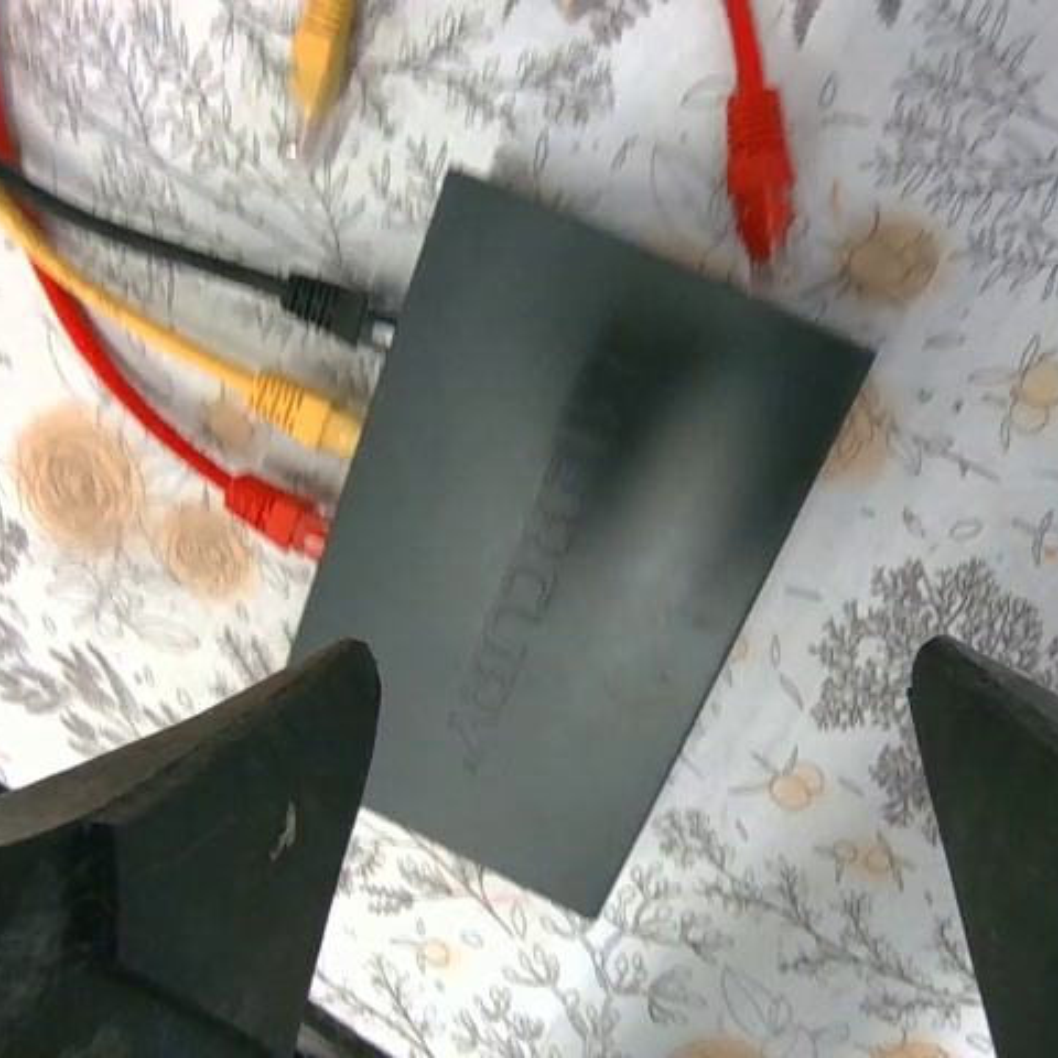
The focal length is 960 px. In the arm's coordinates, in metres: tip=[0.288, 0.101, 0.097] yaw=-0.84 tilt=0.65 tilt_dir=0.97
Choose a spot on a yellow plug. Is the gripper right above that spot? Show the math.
Yellow plug: at (318, 87)
Where the gripper would land: (702, 548)
Error right in the picture ≈ -0.091 m
Error up in the picture ≈ 0.103 m
Picture right, in the arm's axes = (cos(yaw), sin(yaw)) = (cos(-0.84), sin(-0.84)) = (0.667, -0.745)
Picture up, in the arm's axes = (-sin(yaw), cos(yaw)) = (0.745, 0.667)
Move = error right · picture right + error up · picture up = -0.091 · (0.667, -0.745) + 0.103 · (0.745, 0.667) = (0.016, 0.136) m
Goal = tip + move = (0.288, 0.101) + (0.016, 0.136) = (0.304, 0.237) m
Distance to move = √(0.016² + 0.136²) = 0.137 m
Lined up (within 0.02 m)? 0.137 ≥ 0.02, so no
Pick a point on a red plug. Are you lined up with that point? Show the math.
Red plug: at (278, 512)
Where the gripper would land: (702, 548)
Error right in the picture ≈ -0.109 m
Error up in the picture ≈ 0.003 m
Picture right, in the arm's axes = (cos(yaw), sin(yaw)) = (cos(-0.84), sin(-0.84)) = (0.667, -0.745)
Picture up, in the arm's axes = (-sin(yaw), cos(yaw)) = (0.745, 0.667)
Move = error right · picture right + error up · picture up = -0.109 · (0.667, -0.745) + 0.003 · (0.745, 0.667) = (-0.070, 0.083) m
Goal = tip + move = (0.288, 0.101) + (-0.070, 0.083) = (0.218, 0.184) m
Distance to move = √((-0.070)² + 0.083²) = 0.109 m
Lined up (within 0.02 m)? 0.109 ≥ 0.02, so no
